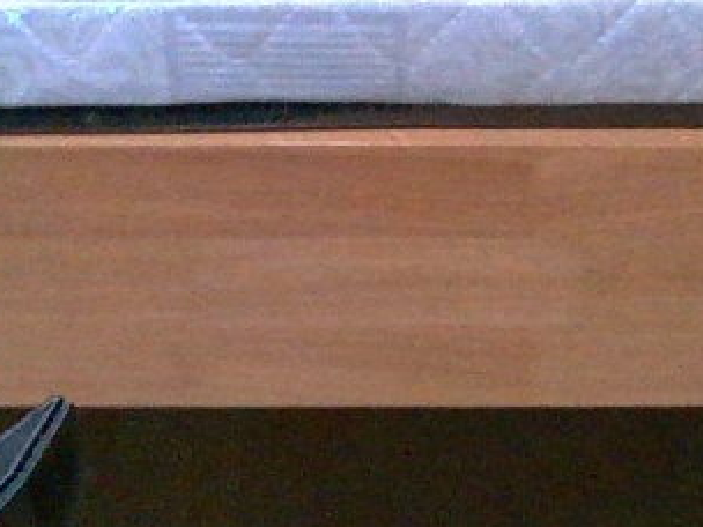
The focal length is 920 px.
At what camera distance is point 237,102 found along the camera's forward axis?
0.443 m

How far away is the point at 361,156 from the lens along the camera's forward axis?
42.5 cm

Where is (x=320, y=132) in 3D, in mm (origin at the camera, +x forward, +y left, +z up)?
(434, 14, 62)

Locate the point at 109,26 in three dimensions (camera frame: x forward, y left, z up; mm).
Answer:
(421, 111, 109)

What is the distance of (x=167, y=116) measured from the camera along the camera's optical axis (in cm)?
44.0

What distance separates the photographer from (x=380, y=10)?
16.47 inches

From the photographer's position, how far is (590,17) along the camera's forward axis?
0.421 metres

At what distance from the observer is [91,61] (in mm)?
429

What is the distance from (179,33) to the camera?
1.386ft

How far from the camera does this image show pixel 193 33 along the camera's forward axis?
423 mm

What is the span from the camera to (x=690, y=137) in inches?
16.88
